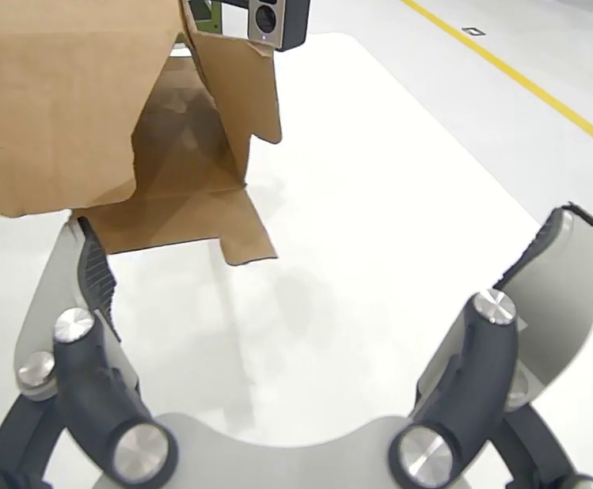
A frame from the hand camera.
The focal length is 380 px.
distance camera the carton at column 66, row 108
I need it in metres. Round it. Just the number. 0.12
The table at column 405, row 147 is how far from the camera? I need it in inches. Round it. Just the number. 18
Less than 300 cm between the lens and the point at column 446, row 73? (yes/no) Yes
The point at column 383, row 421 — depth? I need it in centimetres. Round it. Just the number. 7
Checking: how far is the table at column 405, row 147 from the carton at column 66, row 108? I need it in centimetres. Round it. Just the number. 40
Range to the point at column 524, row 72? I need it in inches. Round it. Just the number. 77
